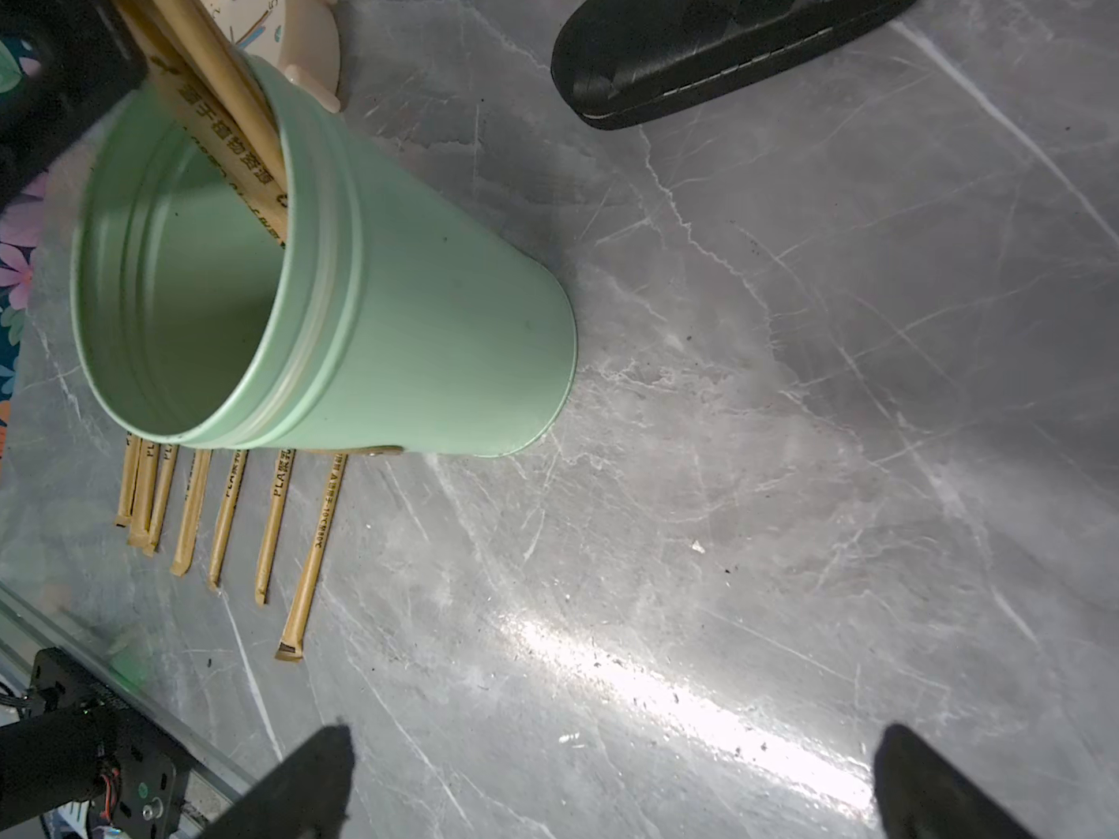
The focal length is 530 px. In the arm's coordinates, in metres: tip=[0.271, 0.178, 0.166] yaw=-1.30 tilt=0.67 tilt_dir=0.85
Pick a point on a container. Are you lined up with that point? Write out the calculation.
Container: pixel (392, 332)
Going straight down, the gripper lands at: (736, 605)
Error right in the picture ≈ -0.081 m
Error up in the picture ≈ 0.089 m
Picture right, in the arm's axes = (cos(yaw), sin(yaw)) = (cos(-1.30), sin(-1.30)) = (0.267, -0.964)
Picture up, in the arm's axes = (-sin(yaw), cos(yaw)) = (0.964, 0.267)
Move = error right × picture right + error up × picture up = -0.081 × (0.267, -0.964) + 0.089 × (0.964, 0.267) = (0.064, 0.102) m
Target = tip + move = (0.271, 0.178) + (0.064, 0.102) = (0.335, 0.280) m
Distance to move = √(0.064² + 0.102²) = 0.120 m
Lined up (within 0.02 m)? 0.120 ≥ 0.02, so no
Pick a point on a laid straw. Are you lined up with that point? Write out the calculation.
Laid straw: pixel (291, 645)
Going straight down, the gripper lands at: (736, 605)
Error right in the picture ≈ -0.278 m
Error up in the picture ≈ -0.045 m
Picture right, in the arm's axes = (cos(yaw), sin(yaw)) = (cos(-1.30), sin(-1.30)) = (0.267, -0.964)
Picture up, in the arm's axes = (-sin(yaw), cos(yaw)) = (0.964, 0.267)
Move = error right × picture right + error up × picture up = -0.278 × (0.267, -0.964) + (-0.045) × (0.964, 0.267) = (-0.118, 0.256) m
Target = tip + move = (0.271, 0.178) + (-0.118, 0.256) = (0.153, 0.434) m
Distance to move = √((-0.118)² + 0.256²) = 0.282 m
Lined up (within 0.02 m)? 0.282 ≥ 0.02, so no
